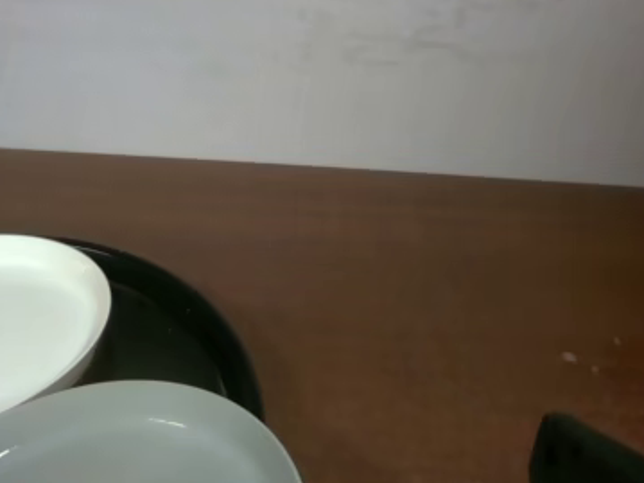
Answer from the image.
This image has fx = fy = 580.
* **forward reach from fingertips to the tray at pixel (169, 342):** 23.2 cm
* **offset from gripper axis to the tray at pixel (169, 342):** Left by 5.2 cm; down by 14.7 cm
